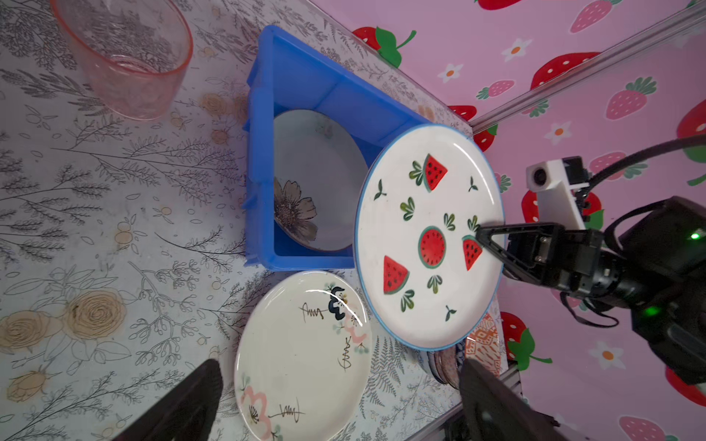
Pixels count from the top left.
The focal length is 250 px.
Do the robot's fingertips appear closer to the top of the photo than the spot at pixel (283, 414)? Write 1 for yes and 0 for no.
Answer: 1
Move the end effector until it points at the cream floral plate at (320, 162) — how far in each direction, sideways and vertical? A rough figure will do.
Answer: left: 0.03 meters, then up: 0.01 meters
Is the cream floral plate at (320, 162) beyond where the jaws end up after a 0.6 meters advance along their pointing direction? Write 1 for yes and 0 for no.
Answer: 0
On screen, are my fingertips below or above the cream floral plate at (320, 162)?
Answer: below
